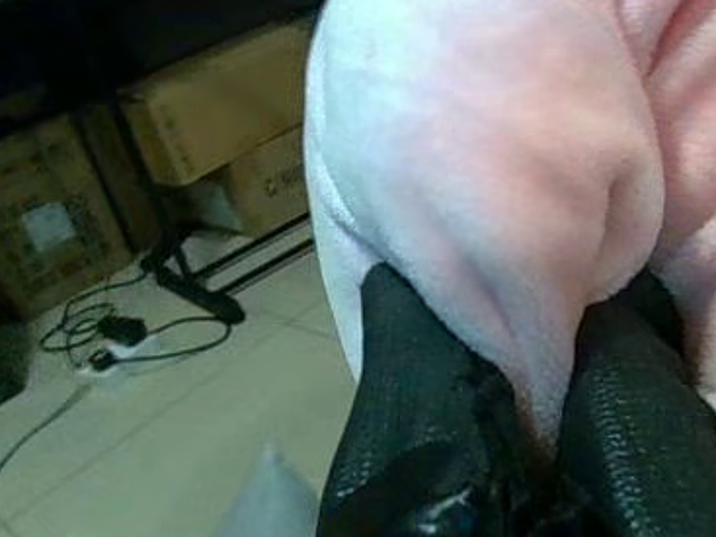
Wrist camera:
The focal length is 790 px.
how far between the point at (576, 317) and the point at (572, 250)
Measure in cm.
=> 0.6 cm
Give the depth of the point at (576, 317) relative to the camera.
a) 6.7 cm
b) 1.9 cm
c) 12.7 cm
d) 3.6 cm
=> a
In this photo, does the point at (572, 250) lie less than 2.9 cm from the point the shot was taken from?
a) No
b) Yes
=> a
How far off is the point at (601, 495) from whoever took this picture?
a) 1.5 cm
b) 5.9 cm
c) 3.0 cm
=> b
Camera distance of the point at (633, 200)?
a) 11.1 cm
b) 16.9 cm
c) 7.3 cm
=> c
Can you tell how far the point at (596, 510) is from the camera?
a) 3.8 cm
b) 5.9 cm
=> b
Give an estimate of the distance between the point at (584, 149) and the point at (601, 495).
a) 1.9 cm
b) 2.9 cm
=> b
